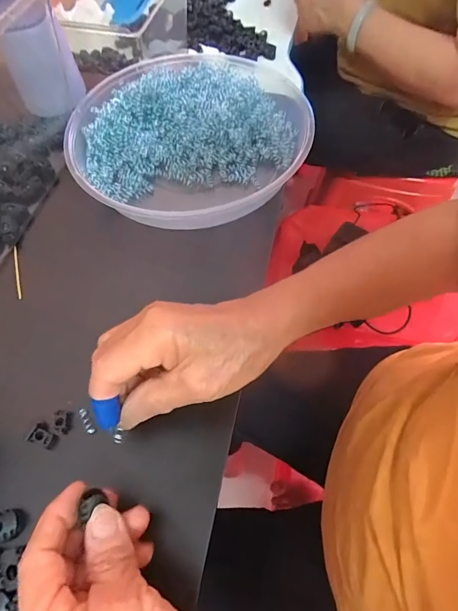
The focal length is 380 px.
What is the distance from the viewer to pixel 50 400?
1.111 feet

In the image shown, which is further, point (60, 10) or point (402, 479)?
point (60, 10)

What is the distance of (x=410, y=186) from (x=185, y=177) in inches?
24.75

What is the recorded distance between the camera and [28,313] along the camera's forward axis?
35.2cm

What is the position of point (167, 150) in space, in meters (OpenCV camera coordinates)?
(-0.064, -0.159, 0.389)

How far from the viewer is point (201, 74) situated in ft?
1.352

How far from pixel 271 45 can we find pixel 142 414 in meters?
0.679

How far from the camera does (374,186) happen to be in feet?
2.752

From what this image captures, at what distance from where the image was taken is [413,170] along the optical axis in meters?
0.779

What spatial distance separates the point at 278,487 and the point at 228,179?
651 millimetres

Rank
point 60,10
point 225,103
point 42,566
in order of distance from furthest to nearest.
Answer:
1. point 60,10
2. point 225,103
3. point 42,566

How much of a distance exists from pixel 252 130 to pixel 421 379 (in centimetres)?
28.6

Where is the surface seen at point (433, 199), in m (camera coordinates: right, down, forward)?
(0.438, -0.229, 0.841)

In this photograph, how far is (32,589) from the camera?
16.8cm

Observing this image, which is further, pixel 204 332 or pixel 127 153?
pixel 127 153

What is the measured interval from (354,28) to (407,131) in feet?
0.621

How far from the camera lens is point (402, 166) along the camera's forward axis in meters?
0.771

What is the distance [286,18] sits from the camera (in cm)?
67.9

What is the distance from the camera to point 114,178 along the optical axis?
1.231ft

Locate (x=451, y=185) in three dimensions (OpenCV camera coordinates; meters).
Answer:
(0.471, -0.256, 0.830)

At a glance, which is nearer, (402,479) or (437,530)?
(437,530)

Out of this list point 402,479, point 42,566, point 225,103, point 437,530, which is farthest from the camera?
point 225,103

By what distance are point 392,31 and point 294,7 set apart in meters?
0.194
